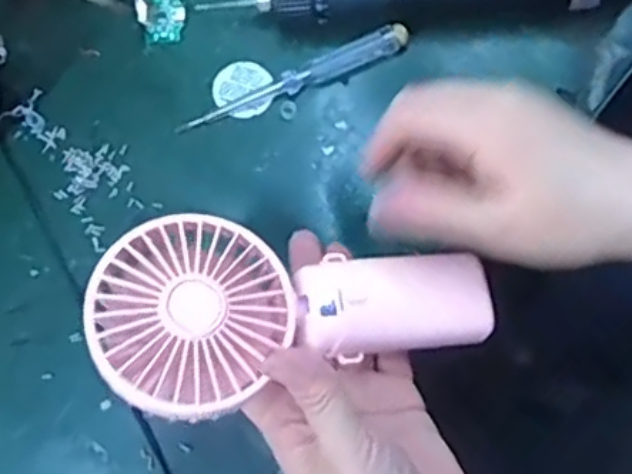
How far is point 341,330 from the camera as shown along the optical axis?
0.366m

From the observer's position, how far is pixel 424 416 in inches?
15.08

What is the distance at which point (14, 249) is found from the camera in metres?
0.456

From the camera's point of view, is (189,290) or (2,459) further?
(2,459)

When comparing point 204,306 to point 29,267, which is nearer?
point 204,306

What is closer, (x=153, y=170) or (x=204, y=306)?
(x=204, y=306)

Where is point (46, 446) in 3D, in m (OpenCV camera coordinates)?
(-0.142, 0.110, 0.432)

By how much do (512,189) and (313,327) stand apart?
0.107 m

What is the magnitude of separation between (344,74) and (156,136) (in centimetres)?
11.3

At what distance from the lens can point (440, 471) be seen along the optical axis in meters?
0.361

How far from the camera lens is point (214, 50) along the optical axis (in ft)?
1.565

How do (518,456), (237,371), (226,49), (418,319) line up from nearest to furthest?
(237,371)
(418,319)
(518,456)
(226,49)

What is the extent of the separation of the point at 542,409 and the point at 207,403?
227 millimetres

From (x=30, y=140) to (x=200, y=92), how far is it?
0.100 m

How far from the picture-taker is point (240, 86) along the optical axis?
46.6 centimetres

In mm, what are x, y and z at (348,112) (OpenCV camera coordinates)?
(19, -71, 463)

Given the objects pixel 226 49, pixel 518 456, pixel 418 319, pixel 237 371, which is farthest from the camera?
pixel 226 49

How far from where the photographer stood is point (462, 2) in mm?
461

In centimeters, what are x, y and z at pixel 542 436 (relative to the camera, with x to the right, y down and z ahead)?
(12.3, 10.8, 44.0)

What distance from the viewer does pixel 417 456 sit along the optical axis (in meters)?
0.360

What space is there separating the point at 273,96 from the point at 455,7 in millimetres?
116

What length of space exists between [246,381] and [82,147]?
0.196 m

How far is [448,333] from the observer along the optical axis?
37.9 centimetres
